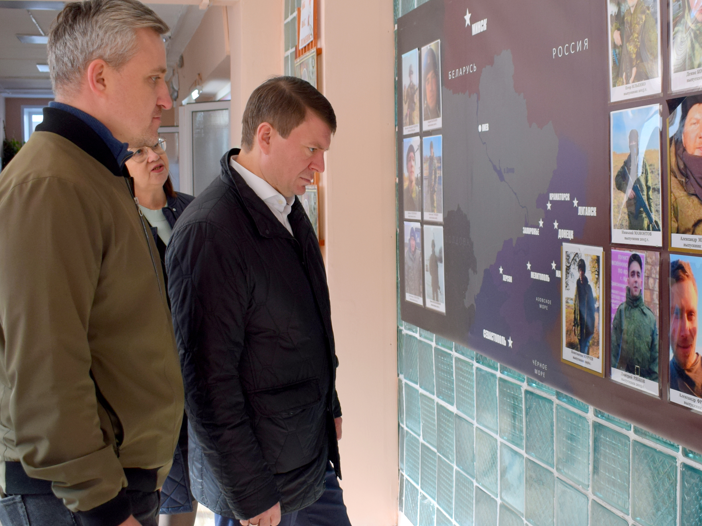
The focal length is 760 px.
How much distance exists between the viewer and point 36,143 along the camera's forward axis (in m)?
1.47

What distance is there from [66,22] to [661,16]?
1237 millimetres

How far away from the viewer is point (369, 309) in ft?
11.5

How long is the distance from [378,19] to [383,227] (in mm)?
953

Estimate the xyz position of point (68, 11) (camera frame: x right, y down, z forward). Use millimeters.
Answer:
(-557, -502, 1565)

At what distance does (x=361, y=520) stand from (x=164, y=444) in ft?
7.49

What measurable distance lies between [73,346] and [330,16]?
242cm

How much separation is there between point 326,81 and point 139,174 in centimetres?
95

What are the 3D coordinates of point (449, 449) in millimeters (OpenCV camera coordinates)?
(391, 732, 2978)

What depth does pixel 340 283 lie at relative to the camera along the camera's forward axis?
350 centimetres

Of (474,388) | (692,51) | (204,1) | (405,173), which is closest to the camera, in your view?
(692,51)

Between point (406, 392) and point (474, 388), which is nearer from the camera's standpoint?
point (474, 388)

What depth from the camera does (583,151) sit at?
6.15 feet

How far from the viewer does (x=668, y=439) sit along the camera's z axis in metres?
1.62

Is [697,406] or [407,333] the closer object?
[697,406]

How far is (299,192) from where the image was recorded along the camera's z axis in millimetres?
2158

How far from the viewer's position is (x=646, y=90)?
1.63 meters

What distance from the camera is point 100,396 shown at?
4.83 feet

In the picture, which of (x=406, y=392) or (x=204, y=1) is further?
(x=204, y=1)

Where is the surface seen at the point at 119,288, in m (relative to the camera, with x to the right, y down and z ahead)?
(-0.43, 0.05, 1.48)

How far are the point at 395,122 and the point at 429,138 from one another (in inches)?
19.8

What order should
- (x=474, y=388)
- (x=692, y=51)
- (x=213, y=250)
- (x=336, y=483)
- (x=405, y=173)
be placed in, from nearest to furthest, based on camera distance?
(x=692, y=51), (x=213, y=250), (x=336, y=483), (x=474, y=388), (x=405, y=173)

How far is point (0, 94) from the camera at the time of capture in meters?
15.3
